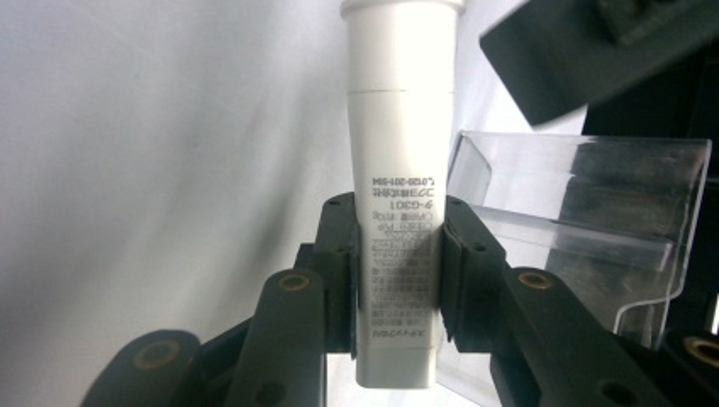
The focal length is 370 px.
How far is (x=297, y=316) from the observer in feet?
0.192

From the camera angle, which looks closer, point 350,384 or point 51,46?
point 51,46

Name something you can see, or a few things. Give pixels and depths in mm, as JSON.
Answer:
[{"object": "white tube", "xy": [399, 211], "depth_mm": 84}]

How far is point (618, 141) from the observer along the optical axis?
0.152 m

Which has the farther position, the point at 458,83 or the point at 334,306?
the point at 458,83

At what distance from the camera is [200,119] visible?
3.71 inches

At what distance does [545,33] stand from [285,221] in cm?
8.8

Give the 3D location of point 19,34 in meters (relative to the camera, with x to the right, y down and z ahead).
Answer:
(-0.062, -0.031, 0.067)

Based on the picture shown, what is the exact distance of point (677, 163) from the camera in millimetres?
137

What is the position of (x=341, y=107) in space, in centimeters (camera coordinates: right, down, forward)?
(-0.6, -3.4, 13.1)

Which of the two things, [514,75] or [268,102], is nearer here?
[514,75]

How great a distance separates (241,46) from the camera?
0.324ft

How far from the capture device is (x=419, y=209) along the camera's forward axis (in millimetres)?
83

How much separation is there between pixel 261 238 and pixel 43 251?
5.3cm

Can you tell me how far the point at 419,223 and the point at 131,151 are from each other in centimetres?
6.8

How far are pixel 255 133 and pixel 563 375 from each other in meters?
0.093

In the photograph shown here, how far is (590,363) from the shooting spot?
4.9cm

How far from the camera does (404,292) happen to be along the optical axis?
8.8 centimetres
